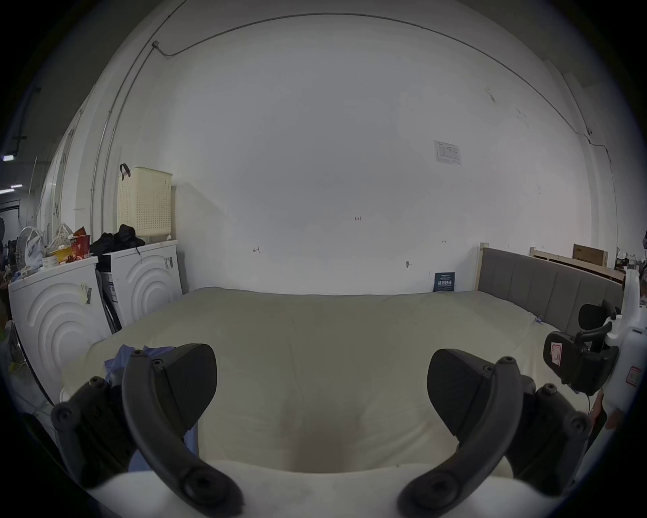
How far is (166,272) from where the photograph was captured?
95.8 cm

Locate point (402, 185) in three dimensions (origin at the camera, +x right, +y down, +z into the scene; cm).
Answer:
(49.4, -46.6, 108.0)

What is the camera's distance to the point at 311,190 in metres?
1.105

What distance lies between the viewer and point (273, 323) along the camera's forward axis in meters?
0.761

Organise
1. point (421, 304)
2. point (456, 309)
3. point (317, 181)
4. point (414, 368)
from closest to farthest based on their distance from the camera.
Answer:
point (414, 368)
point (456, 309)
point (421, 304)
point (317, 181)

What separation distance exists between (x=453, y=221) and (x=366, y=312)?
881 millimetres

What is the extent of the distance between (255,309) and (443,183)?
54.40 inches

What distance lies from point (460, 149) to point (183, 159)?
2080 mm

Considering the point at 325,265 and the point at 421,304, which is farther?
the point at 325,265

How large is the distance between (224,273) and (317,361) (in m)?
0.974

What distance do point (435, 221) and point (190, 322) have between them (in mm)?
1487

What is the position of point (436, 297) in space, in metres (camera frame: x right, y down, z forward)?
(0.685, 0.228, 1.025)

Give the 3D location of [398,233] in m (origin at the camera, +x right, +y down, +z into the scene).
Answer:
(0.462, -0.162, 1.131)

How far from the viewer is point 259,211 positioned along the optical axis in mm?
1136

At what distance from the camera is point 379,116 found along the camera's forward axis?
1001 millimetres

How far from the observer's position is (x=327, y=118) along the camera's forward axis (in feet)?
3.337

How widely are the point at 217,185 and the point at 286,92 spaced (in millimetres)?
815

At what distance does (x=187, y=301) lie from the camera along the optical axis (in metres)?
0.903

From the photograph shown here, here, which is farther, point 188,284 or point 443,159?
point 188,284

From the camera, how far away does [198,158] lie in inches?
42.44

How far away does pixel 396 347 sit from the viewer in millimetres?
585

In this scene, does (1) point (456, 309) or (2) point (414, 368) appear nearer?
(2) point (414, 368)

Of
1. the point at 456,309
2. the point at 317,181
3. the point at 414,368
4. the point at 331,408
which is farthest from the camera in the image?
the point at 317,181
